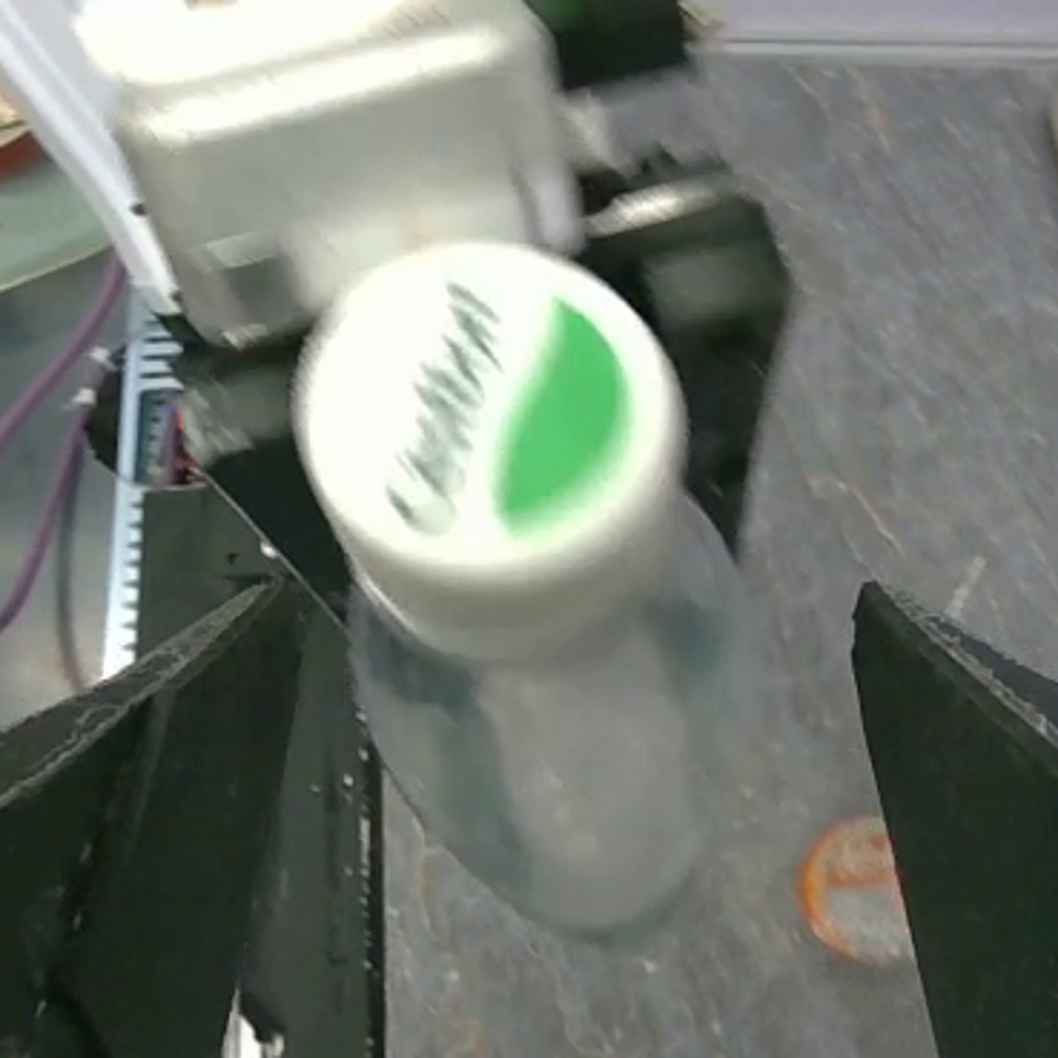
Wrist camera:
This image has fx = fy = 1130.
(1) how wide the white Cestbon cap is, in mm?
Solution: 31 millimeters.
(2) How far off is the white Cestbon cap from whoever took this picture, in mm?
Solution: 95 millimeters.
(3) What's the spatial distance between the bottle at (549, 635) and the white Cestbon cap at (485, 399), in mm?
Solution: 21 millimeters.
